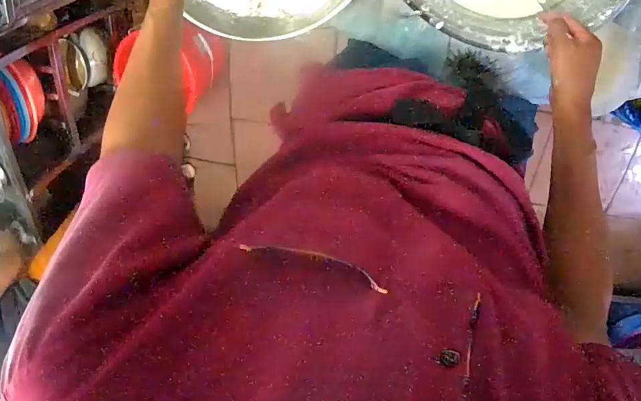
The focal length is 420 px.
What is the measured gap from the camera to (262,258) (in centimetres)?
23.1

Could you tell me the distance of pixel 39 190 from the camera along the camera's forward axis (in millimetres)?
1103

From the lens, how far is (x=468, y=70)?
0.605 meters

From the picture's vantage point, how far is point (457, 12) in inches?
19.61

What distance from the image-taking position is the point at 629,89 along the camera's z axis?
21.14 inches

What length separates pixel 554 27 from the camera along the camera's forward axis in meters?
0.403

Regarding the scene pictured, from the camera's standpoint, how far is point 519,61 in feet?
1.957
